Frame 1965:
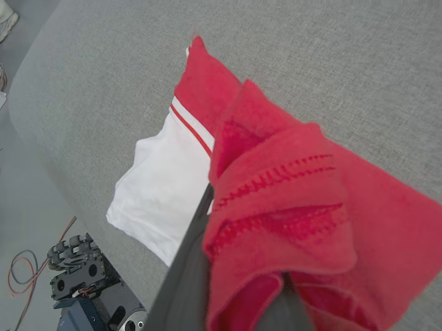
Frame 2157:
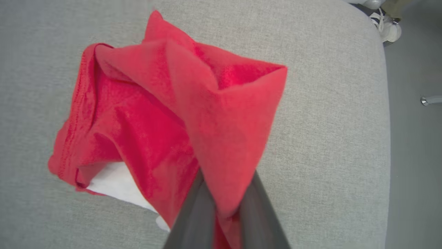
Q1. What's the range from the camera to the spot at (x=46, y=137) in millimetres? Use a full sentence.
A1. The range from the camera to the spot at (x=46, y=137) is 173 mm.

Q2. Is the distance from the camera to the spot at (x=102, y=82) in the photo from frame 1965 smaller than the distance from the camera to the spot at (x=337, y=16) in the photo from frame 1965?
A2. No.

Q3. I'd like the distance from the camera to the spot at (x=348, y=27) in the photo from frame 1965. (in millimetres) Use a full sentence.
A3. The range from the camera to the spot at (x=348, y=27) in the photo from frame 1965 is 177 mm.

